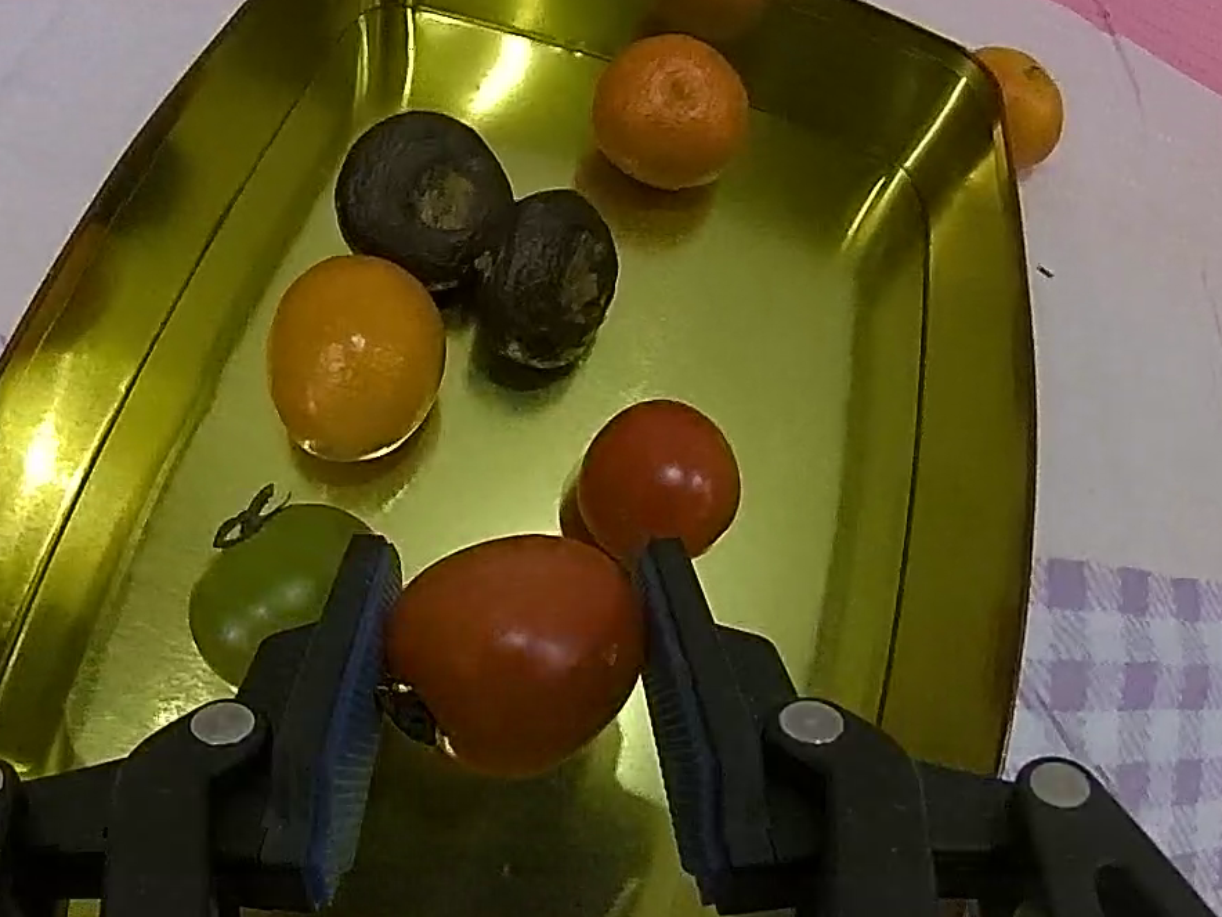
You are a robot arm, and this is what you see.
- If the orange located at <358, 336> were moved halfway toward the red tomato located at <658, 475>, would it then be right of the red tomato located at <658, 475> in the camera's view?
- No
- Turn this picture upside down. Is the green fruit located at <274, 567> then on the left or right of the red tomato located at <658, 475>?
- Right
